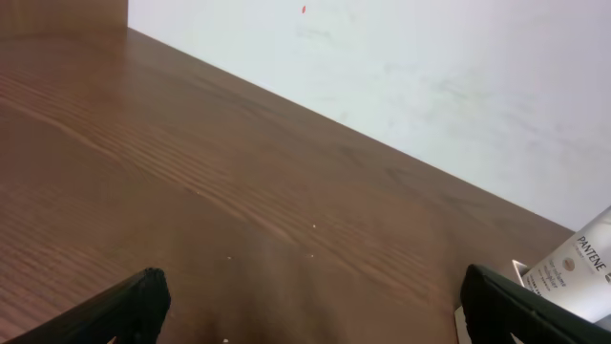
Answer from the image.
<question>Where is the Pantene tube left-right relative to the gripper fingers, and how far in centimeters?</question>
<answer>19.3 to the right</answer>
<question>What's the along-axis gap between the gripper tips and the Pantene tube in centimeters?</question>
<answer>9.8</answer>
